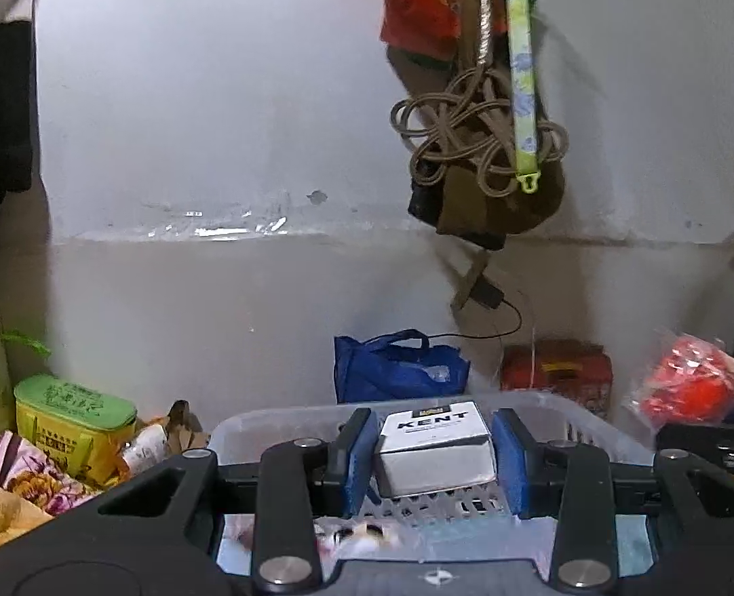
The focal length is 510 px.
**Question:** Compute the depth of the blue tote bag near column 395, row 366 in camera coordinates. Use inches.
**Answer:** 37.6 inches

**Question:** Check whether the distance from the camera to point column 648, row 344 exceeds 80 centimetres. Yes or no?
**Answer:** Yes

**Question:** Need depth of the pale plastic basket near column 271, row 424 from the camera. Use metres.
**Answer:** 0.371 metres

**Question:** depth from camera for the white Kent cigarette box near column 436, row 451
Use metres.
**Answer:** 0.134 metres

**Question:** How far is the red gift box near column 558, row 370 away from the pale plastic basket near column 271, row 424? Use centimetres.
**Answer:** 86.1 centimetres

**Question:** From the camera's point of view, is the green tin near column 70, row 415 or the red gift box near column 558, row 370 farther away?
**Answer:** The red gift box

